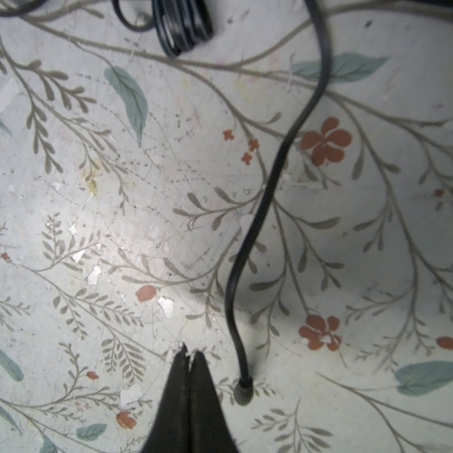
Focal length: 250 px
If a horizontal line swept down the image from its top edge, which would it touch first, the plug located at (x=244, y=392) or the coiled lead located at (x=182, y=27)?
the coiled lead
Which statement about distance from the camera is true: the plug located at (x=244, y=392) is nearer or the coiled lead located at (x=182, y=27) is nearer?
the coiled lead is nearer
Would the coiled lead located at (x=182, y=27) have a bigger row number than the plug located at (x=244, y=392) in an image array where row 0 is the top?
no
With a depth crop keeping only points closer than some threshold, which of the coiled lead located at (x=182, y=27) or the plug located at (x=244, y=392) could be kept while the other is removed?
the coiled lead
